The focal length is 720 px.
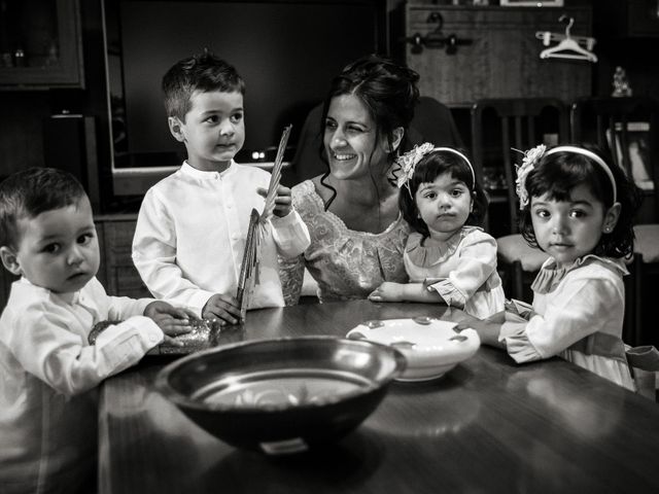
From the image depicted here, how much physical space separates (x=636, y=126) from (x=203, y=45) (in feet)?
8.24

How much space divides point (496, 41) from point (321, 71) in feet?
3.19

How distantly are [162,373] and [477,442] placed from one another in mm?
380

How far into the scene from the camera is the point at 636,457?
827mm

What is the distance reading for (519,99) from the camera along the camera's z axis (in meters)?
3.71

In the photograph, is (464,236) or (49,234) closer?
(49,234)

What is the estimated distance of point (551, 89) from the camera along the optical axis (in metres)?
4.07

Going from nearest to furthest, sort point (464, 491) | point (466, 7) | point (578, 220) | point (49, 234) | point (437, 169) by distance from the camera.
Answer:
1. point (464, 491)
2. point (49, 234)
3. point (578, 220)
4. point (437, 169)
5. point (466, 7)

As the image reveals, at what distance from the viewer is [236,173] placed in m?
1.85

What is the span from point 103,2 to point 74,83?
0.45 meters

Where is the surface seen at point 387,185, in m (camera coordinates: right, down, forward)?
(0.17, -0.18, 2.15)

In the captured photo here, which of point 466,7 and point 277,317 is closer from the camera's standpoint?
point 277,317

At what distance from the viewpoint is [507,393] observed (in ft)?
3.43

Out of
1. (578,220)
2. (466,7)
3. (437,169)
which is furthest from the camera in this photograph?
(466,7)

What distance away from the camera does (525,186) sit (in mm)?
1500

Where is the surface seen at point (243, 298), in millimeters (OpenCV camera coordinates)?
(-173, 105, 1462)

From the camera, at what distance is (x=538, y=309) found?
1496 mm

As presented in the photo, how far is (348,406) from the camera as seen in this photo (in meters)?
0.75

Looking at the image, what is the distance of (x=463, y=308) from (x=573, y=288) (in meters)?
0.43

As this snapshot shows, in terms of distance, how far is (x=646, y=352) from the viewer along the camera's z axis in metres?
1.41

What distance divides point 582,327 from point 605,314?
67 millimetres

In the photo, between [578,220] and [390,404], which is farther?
[578,220]

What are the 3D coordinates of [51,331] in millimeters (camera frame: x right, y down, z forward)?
(-430, 132, 1122)
